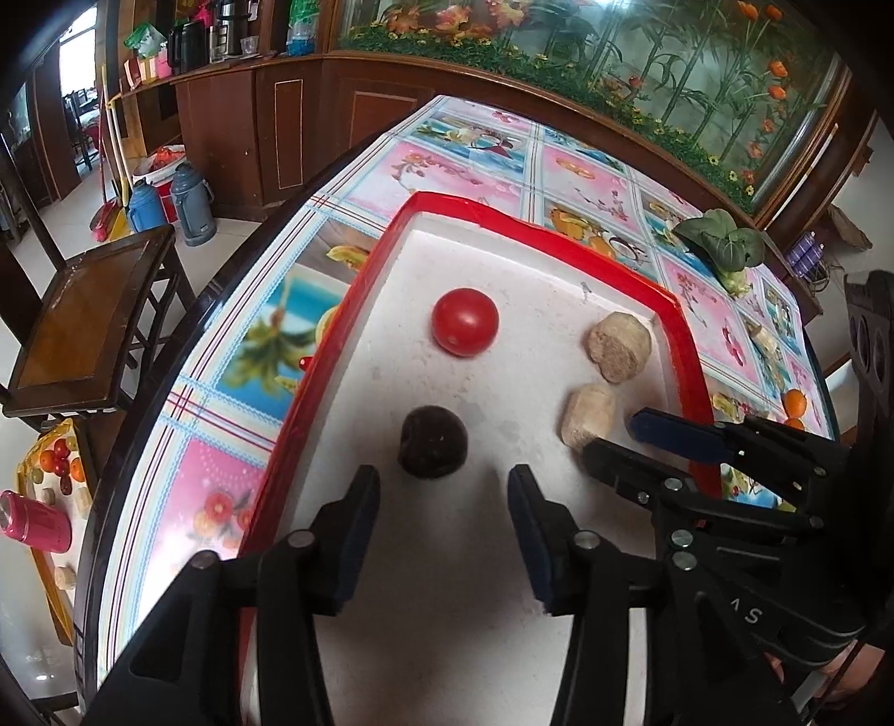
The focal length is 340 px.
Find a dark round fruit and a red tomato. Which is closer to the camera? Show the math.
Dark round fruit: at (433, 442), depth ~ 11.8 cm
Red tomato: at (465, 321), depth ~ 14.5 cm
Depths: 11.8 < 14.5
Closer: dark round fruit
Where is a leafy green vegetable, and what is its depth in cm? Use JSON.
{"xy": [721, 239], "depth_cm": 28.6}
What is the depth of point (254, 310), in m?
0.143
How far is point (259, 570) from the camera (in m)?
0.061
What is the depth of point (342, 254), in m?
0.175
